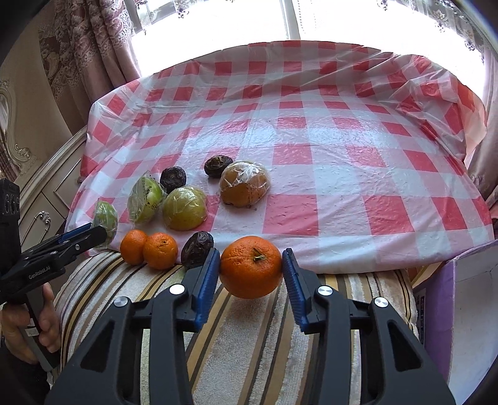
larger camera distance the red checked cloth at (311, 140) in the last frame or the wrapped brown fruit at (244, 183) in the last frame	red checked cloth
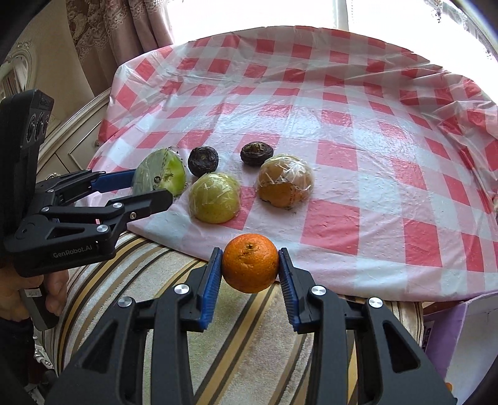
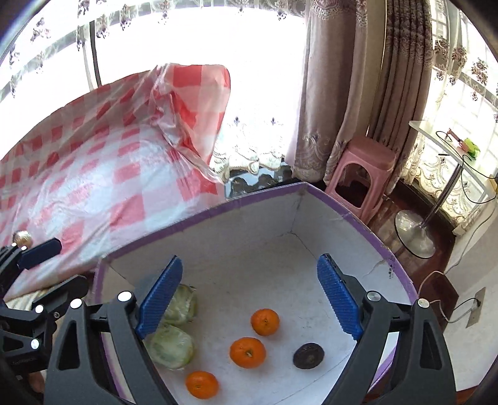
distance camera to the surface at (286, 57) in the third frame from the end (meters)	0.465
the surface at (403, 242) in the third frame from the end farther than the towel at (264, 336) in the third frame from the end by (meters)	0.040
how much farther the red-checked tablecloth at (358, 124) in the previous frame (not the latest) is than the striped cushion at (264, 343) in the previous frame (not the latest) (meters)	0.168
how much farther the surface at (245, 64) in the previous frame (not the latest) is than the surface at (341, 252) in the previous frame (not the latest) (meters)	0.296
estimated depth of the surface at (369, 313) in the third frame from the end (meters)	0.061
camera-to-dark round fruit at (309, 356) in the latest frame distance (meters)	0.176
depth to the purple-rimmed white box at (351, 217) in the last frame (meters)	0.224
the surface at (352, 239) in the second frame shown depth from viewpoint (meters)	0.162
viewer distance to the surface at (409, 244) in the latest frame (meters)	0.934
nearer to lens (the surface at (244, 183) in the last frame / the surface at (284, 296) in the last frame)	surface at (284, 296) in the last frame
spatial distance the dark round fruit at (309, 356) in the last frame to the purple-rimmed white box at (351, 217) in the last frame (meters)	0.186
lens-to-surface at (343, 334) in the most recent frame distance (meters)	0.210
